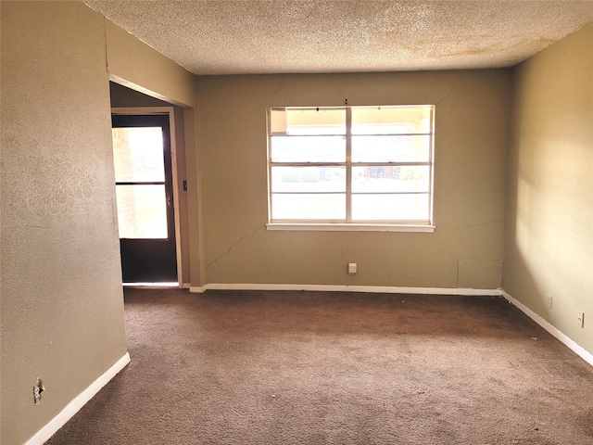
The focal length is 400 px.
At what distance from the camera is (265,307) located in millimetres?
4023

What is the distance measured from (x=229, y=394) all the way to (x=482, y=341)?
6.70 feet

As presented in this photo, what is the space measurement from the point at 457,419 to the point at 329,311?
182cm

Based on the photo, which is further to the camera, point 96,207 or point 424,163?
point 424,163

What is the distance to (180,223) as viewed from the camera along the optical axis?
4.59 m

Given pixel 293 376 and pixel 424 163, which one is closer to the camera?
pixel 293 376

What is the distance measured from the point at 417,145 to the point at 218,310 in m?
2.73

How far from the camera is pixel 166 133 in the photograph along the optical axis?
4496 mm

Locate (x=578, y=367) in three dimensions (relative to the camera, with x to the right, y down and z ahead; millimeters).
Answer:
(1939, 997, 2746)

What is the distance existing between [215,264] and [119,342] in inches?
74.5

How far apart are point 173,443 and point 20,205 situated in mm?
1393

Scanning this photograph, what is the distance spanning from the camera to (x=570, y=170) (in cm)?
306

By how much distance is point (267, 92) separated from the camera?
4.36 meters

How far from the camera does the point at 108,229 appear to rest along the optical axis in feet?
8.68

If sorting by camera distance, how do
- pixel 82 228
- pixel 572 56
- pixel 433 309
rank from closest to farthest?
pixel 82 228 < pixel 572 56 < pixel 433 309

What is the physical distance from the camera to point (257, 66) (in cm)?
396

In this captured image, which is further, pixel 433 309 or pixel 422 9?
pixel 433 309

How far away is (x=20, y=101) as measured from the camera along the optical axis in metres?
1.91

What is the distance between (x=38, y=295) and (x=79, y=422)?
2.52 ft

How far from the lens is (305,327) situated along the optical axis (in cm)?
350

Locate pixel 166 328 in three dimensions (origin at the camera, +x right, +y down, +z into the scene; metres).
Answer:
(-1.15, 0.94, 3.53)

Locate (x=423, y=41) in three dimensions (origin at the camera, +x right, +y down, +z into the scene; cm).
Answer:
(102, -145, 319)

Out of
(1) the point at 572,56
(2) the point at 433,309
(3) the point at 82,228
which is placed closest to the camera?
(3) the point at 82,228
